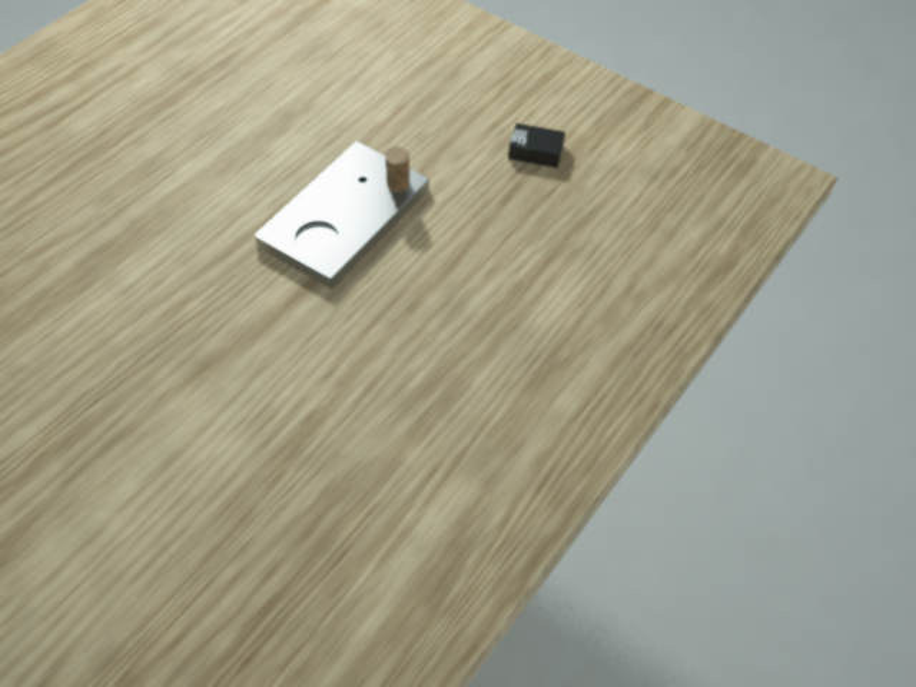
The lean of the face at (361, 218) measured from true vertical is 90°.
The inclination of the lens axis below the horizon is 54°.
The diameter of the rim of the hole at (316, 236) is 1.7 inches.
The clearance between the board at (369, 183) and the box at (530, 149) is 3.6 inches.
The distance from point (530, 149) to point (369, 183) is 6.5 inches.
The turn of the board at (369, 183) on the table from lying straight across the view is 56°.
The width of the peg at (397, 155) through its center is 0.9 inches.
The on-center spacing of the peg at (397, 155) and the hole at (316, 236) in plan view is 4.0 inches.
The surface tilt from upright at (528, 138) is 90°.
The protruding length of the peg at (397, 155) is 1.5 inches.
